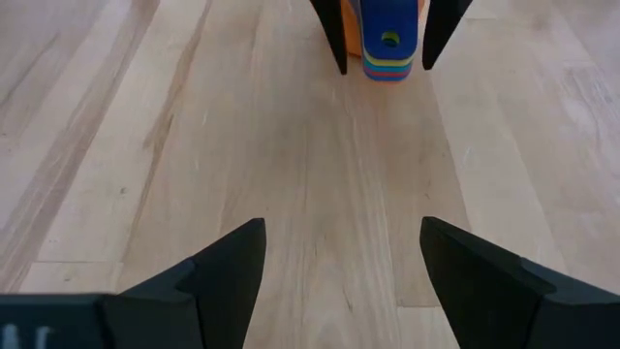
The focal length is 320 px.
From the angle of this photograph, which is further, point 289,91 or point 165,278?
point 289,91

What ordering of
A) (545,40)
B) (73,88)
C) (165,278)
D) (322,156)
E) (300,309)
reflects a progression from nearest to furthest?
(165,278), (300,309), (322,156), (73,88), (545,40)

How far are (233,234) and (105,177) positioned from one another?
13.8 centimetres

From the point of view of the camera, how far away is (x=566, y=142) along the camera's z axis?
0.208 m

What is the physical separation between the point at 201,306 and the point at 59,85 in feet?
0.799

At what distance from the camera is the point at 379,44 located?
0.556ft

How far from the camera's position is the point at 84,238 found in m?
0.164

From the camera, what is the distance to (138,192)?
0.179 m

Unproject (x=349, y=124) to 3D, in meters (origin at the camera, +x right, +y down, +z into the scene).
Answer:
(0.026, -0.035, 0.210)

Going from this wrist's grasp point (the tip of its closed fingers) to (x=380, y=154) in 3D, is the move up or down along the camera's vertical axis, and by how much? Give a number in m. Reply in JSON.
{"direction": "up", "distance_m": 0.033}

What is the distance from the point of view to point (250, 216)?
0.569 feet

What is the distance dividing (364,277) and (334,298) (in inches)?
0.73

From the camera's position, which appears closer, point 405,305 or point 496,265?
point 496,265

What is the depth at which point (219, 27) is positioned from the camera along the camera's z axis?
0.262 m

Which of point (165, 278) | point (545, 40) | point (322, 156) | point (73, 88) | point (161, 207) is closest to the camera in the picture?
point (165, 278)

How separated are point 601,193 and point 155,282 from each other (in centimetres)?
24.3

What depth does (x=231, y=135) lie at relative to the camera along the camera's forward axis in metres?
0.203

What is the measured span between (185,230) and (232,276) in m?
0.106

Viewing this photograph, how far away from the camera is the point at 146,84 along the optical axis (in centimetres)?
22.4

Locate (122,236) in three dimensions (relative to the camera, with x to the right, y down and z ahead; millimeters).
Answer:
(-100, 31, 165)

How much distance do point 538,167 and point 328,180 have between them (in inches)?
5.27

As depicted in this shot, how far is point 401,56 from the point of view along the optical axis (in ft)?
0.563

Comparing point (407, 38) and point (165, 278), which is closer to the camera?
point (165, 278)

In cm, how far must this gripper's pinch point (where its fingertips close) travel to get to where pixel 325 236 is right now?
6.2

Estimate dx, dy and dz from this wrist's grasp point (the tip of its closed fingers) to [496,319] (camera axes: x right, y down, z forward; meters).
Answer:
(0.030, 0.013, -0.041)

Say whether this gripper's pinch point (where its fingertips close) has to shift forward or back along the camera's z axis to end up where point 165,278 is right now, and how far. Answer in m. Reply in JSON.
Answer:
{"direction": "back", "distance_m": 0.045}

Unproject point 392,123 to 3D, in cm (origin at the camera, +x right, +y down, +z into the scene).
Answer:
(5.5, -3.6, 21.2)
